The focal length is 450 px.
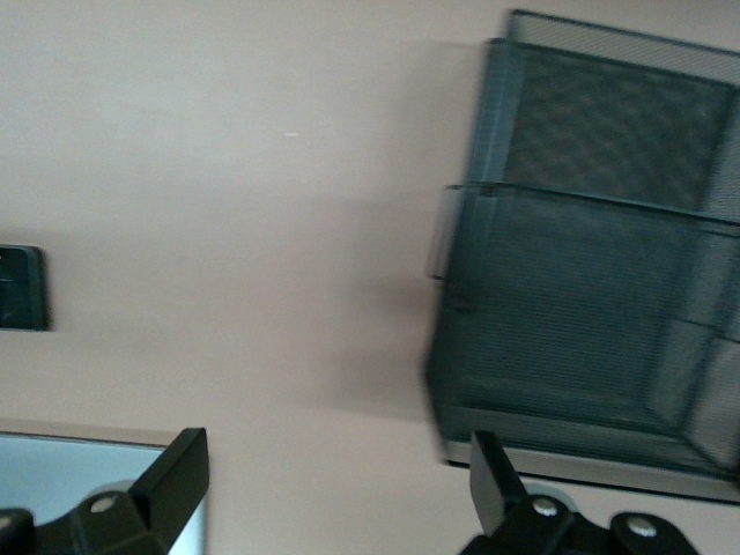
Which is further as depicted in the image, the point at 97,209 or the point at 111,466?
the point at 111,466

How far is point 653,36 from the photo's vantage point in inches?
16.10

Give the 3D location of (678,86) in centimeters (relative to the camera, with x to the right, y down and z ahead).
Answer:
(28.6, -18.1, 41.6)

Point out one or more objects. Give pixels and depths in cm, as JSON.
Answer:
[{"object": "black phone", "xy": [20, 289], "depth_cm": 43.9}, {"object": "basket", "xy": [591, 301], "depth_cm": 43.4}]

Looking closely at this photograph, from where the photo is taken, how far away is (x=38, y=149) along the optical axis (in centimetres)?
42.1

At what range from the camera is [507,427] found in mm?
362

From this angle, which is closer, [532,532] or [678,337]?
[532,532]

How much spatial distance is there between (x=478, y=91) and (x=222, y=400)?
15.78 inches

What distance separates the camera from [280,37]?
0.406 metres

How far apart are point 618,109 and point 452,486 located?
42.1cm

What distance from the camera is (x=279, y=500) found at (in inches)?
19.40

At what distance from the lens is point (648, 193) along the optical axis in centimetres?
43.4

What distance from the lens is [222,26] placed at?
0.404m

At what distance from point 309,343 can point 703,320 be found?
372 millimetres

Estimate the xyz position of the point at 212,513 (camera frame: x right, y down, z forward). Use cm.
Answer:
(-17.9, 26.2, 49.5)

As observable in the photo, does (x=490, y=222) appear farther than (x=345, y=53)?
No

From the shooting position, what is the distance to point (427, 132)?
423 millimetres

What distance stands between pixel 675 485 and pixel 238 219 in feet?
1.403
